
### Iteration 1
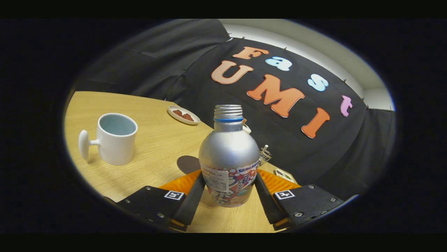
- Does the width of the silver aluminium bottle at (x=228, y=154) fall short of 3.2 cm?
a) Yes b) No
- b

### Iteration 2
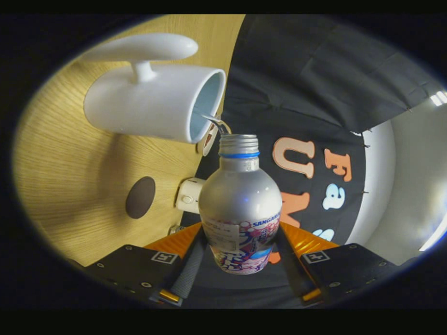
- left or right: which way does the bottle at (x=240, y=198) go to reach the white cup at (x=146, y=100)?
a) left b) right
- a
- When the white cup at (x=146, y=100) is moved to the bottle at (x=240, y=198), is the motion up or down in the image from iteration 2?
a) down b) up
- a
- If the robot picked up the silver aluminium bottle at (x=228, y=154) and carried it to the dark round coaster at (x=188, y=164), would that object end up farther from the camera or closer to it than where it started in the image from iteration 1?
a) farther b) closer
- a
